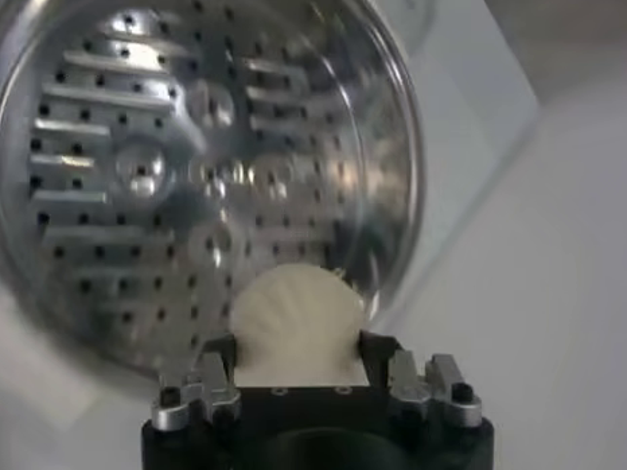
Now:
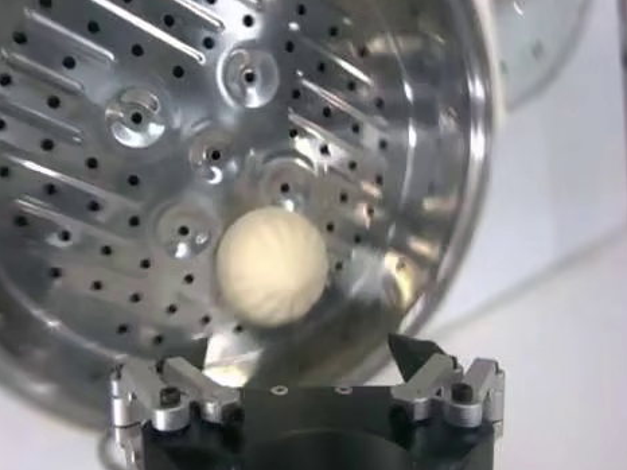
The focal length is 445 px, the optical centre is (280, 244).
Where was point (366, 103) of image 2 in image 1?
[302, 90]
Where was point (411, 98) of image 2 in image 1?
[333, 73]
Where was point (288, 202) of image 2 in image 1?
[278, 189]
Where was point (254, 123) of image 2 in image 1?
[229, 138]
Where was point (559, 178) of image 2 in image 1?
[470, 94]
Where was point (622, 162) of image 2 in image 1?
[512, 62]
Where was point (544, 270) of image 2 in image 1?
[493, 172]
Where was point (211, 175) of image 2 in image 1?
[213, 191]
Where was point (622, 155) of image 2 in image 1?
[510, 57]
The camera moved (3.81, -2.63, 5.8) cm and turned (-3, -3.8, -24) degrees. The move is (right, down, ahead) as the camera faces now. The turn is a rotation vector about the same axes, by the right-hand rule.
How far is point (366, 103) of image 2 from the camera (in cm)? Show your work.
In image 1: (302, 90)
Lens distortion: small
With the camera's turn undone = (302, 90) rotated by (3, 3.8, 24) degrees = (399, 92)
Shift in x = 399 - 366 = 33 px
Pixels from centre = 399 - 280 = 119 px
Depth = (focal length · move right - pixels from centre · move ahead) / shift = (445 · 3.81 - 119 · 5.8) / 33 = (1695.45 - 690.2) / 33 = 1005.25 / 33 = 30.5 cm
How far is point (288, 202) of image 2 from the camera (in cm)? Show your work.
In image 1: (278, 189)
Lens distortion: small
With the camera's turn undone = (278, 189) rotated by (3, 3.8, 24) degrees = (334, 176)
Shift in x = 334 - 288 = 46 px
Pixels from centre = 334 - 280 = 54 px
Depth = (focal length · move right - pixels from centre · move ahead) / shift = (445 · 3.81 - 54 · 5.8) / 46 = (1695.45 - 313.2) / 46 = 1382.25 / 46 = 30.0 cm
